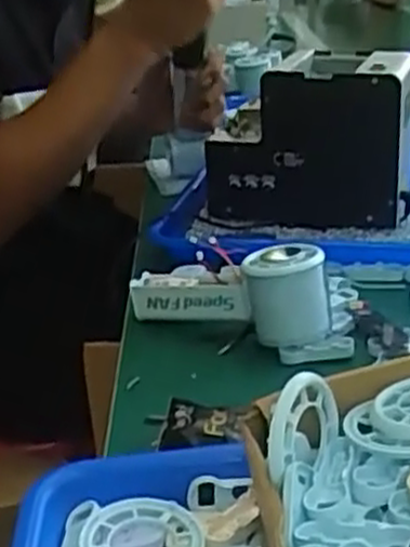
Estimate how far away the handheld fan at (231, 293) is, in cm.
62.0
